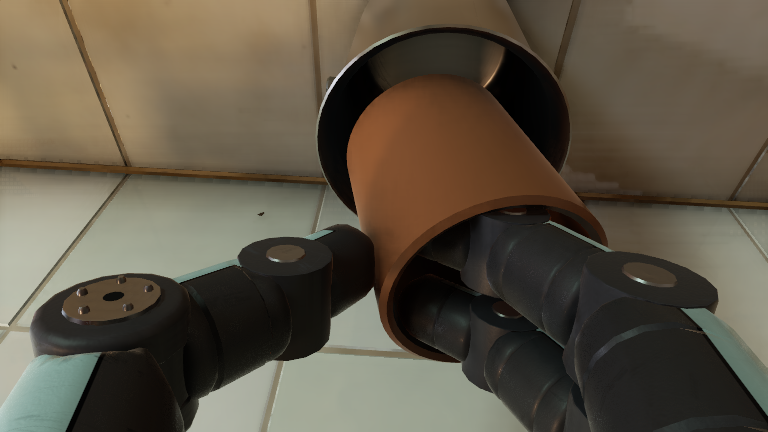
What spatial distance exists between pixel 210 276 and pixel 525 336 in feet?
0.262

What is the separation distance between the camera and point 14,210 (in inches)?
12.98

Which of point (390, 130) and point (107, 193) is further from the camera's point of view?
point (107, 193)

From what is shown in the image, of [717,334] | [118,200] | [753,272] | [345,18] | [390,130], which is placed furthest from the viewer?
[118,200]

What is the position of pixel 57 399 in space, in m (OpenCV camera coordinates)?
(-0.046, 0.026, 0.067)

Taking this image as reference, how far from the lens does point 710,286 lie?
0.089m

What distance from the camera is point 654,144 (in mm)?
325

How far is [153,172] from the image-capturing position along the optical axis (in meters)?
0.361

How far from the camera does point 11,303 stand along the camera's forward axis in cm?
27.0

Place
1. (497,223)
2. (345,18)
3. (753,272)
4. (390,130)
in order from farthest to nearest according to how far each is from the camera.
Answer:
(753,272) > (345,18) > (390,130) > (497,223)

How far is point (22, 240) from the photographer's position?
1.010 feet

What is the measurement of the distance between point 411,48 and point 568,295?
0.226 meters

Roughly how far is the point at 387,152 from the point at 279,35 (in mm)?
174

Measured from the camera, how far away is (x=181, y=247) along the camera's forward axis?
307 mm

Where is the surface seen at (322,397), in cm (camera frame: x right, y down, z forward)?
(-3.0, 8.9, 23.3)

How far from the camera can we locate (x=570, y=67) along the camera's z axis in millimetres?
294

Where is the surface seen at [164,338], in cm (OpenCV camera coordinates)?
(-4.0, 2.2, 8.8)

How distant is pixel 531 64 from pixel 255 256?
4.94 inches

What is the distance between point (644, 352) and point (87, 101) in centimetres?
36.8

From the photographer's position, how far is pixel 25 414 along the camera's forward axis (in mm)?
65

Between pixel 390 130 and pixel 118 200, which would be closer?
pixel 390 130

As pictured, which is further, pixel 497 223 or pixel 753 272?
pixel 753 272

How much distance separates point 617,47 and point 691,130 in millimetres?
84
